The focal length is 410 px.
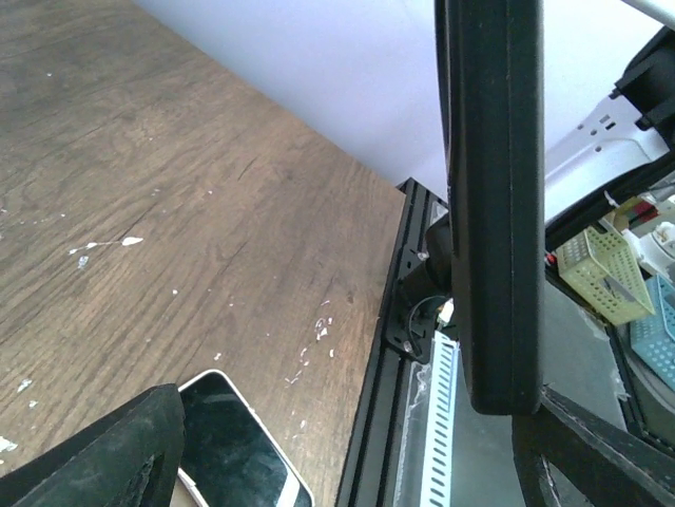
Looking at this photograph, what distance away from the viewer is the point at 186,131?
0.558m

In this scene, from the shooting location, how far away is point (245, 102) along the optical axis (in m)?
0.673

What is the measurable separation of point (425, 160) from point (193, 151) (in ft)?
1.435

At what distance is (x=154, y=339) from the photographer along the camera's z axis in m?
0.371

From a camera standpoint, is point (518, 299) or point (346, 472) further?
point (346, 472)

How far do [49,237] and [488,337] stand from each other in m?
0.422

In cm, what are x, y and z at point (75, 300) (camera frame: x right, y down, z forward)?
(-23.1, 3.7, 35.4)

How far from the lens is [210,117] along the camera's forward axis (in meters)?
0.603

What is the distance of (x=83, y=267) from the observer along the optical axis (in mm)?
376

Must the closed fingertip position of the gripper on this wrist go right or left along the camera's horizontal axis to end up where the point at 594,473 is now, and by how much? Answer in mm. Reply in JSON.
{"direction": "right", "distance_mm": 39}

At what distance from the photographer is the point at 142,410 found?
0.249 feet

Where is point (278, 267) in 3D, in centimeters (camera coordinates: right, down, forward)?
(-7.6, 1.3, 50.2)

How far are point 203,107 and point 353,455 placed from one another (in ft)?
1.673

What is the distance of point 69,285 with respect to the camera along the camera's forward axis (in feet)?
1.178

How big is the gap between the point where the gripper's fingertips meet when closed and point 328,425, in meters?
0.345

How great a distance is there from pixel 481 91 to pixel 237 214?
477 mm

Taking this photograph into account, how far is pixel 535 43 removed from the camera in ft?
0.204

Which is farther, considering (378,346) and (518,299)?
(378,346)

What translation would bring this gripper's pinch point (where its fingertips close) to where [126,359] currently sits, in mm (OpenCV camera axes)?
(-184, 52, 253)

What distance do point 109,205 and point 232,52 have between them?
449mm

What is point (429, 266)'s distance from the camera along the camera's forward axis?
535mm

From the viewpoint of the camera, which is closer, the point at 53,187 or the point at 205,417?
the point at 205,417

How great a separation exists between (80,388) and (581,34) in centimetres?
75.1

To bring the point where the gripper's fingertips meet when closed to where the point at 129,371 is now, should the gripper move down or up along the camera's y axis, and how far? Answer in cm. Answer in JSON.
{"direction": "down", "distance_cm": 6.1}

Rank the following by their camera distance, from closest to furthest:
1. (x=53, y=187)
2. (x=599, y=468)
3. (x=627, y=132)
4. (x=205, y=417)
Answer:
(x=599, y=468), (x=205, y=417), (x=627, y=132), (x=53, y=187)

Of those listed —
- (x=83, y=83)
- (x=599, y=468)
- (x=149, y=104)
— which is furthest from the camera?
(x=149, y=104)

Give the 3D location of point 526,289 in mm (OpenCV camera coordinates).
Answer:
(32, 6, 71)
